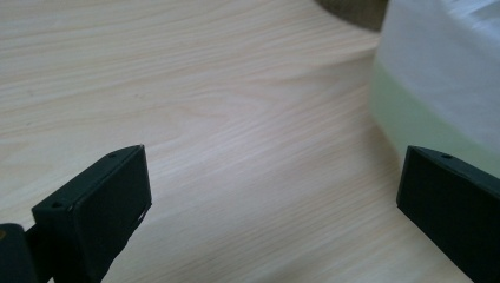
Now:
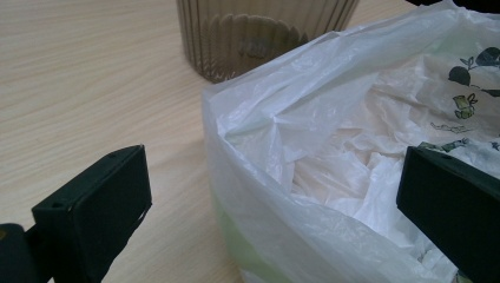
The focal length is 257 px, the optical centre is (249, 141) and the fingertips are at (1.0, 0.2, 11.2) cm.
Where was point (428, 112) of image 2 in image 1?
out of view
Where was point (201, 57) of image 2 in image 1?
out of view
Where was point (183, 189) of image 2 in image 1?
[314, 105]
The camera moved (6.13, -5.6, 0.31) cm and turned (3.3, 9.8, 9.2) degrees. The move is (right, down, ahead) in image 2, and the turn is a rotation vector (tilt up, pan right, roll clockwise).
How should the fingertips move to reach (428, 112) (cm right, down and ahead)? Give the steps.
Match in image 1: out of view, so can't triangulate
Depth by eye ≈ 24.6 cm
Right of the camera ≈ 17.3 cm
Down from the camera ≈ -2.8 cm
From the fingertips = (right, down, depth) − fingertips = (17.3, -2.8, 24.6) − (1.0, 0.2, 11.2) = (16.3, -3.0, 13.4) cm
Would closing now pinch that exact spot? no
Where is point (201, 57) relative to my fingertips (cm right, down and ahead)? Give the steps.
Match in image 1: out of view, so can't triangulate
Depth by eye ≈ 25.2 cm
Right of the camera = (x − centre x) × depth / focal length = (201 − 249) × 25.2 / 257 = -4.7 cm
Down from the camera = (y − centre y) × depth / focal length = (57 − 141) × 25.2 / 257 = -8.2 cm
From the fingertips = (right, down, depth) − fingertips = (-4.7, -8.2, 25.2) − (1.0, 0.2, 11.2) = (-5.7, -8.4, 14.0) cm
Would closing now pinch that exact spot? no
